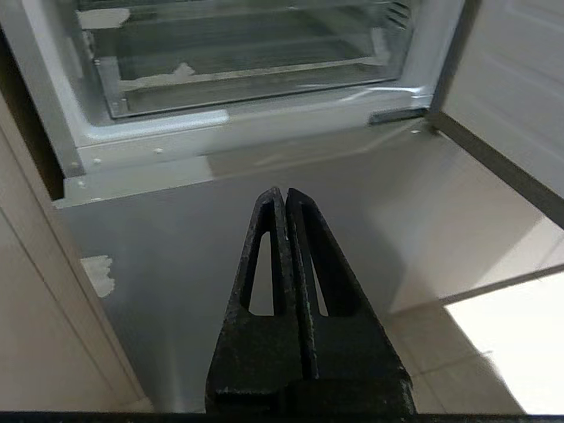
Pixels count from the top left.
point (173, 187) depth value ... 46.4 cm.
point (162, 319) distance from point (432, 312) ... 92.2 cm.
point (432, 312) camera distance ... 124.4 cm.
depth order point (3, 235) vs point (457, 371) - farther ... Point (457, 371).
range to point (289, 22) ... 47.8 cm.
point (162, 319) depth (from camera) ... 63.8 cm.
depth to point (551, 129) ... 40.0 cm.
